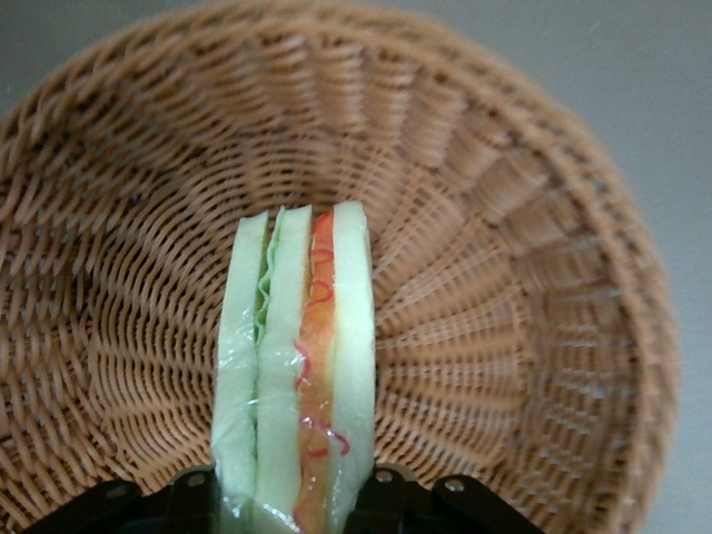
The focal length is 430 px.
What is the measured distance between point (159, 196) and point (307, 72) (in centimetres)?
9.2

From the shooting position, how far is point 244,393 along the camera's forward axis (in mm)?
125

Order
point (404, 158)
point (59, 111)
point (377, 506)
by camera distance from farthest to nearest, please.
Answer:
point (404, 158) → point (59, 111) → point (377, 506)

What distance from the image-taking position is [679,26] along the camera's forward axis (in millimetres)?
193

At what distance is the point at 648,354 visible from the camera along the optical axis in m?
0.154

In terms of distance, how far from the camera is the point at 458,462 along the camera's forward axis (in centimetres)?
21.2

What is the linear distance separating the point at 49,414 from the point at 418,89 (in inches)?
8.71

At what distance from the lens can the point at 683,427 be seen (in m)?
0.219

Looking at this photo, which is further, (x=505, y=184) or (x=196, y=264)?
(x=196, y=264)

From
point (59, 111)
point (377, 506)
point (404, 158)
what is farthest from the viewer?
point (404, 158)

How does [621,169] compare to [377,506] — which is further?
[621,169]

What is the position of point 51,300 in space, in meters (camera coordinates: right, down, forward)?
(-0.142, 0.013, 0.198)

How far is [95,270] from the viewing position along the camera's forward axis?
204mm

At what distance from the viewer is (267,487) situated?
0.112 m

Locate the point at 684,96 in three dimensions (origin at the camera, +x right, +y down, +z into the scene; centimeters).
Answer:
(14.9, -8.1, 19.7)

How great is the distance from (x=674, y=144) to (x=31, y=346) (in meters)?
0.311

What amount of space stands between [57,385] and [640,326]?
0.253m

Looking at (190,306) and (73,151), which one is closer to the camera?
(73,151)

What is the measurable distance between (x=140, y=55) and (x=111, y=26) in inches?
3.09

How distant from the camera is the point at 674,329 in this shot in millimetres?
153

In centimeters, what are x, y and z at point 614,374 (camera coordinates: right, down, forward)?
(9.9, 3.9, 16.6)

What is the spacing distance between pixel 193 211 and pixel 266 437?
0.404 ft

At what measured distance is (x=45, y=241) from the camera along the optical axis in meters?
0.184
